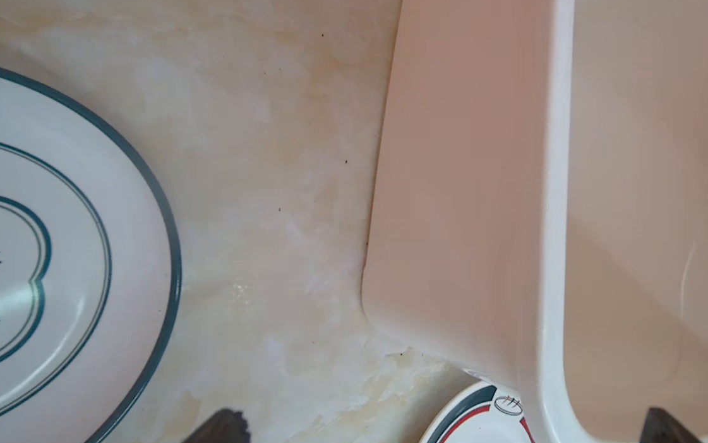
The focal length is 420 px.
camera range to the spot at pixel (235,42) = 27.8cm
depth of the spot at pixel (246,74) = 28.0cm
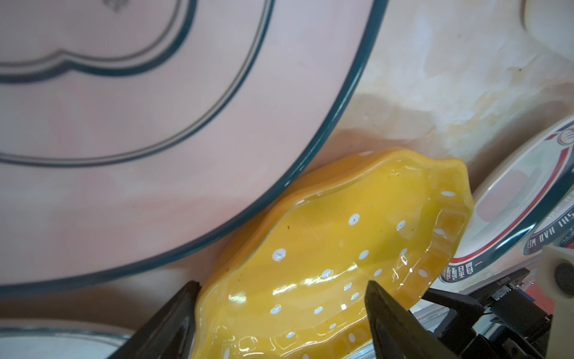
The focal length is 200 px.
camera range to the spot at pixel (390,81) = 9.5cm
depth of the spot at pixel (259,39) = 6.5cm
